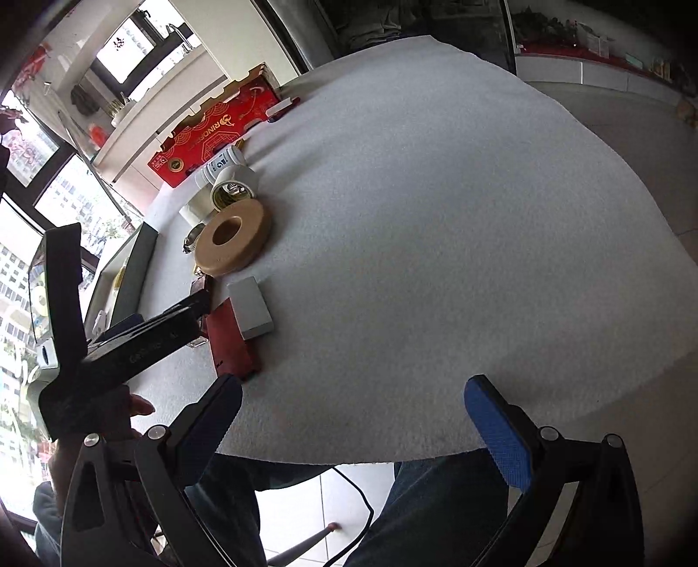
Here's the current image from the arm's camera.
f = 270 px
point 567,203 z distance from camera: 13.2 centimeters.
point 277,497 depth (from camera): 61.3 centimeters.
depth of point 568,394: 9.2 centimeters.
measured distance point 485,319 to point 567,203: 11.0 centimeters.
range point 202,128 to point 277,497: 93.3 centimeters.
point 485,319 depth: 12.7 centimeters.
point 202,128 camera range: 36.4 centimeters.
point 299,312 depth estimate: 17.3 centimeters.
